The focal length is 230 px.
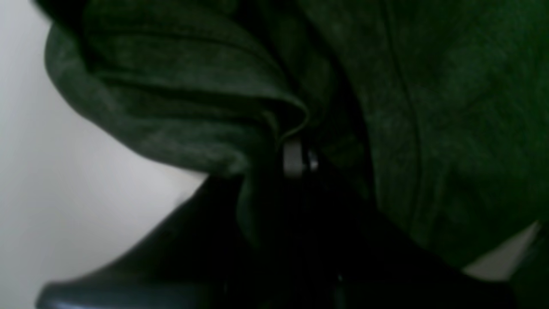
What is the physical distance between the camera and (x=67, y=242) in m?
0.11

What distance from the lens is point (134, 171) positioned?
10.8cm

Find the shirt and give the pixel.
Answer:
[266,129]

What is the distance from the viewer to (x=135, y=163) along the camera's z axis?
0.354 feet

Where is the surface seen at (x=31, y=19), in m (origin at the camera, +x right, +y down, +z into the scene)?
(-0.104, -0.057, 0.095)

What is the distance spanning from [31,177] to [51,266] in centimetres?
4.9

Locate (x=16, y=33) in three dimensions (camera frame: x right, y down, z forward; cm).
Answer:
(-11.0, -5.2, 9.5)

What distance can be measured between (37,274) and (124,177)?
0.245 feet

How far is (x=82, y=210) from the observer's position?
111 millimetres

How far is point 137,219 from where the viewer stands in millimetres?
113

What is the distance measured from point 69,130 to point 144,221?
0.05 metres

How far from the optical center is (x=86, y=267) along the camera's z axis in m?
0.12

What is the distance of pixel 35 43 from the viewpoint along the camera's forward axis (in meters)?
0.10

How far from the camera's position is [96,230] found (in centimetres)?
11.3
